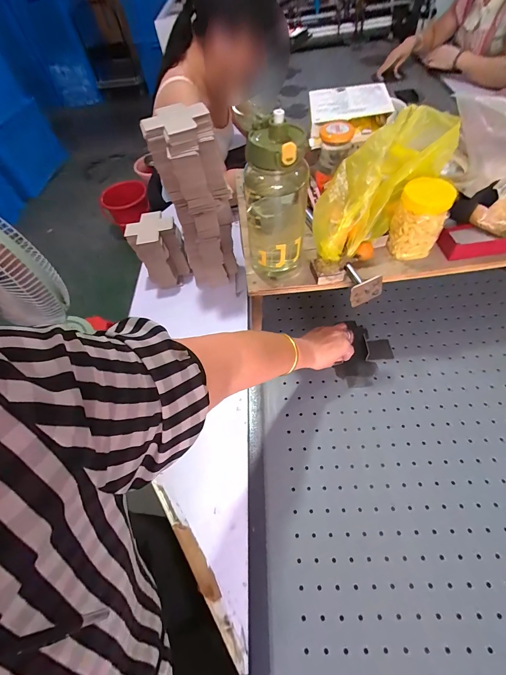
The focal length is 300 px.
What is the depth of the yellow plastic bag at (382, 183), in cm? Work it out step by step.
Edges: (455, 115), (318, 258)
Actual span: about 31.5 cm
Span in the image = sqrt((455 - 318)^2 + (258 - 115)^2) = 198 px
Distance = focal length * actual span / span in the image = 300 * 31.5 / 198 = 47.7 cm
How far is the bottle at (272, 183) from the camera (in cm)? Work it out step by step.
Edges: (275, 109), (275, 279)
Actual span: about 25.1 cm
Span in the image = 279 - 109 = 170 px
Distance = focal length * actual span / span in the image = 300 * 25.1 / 170 = 44.3 cm
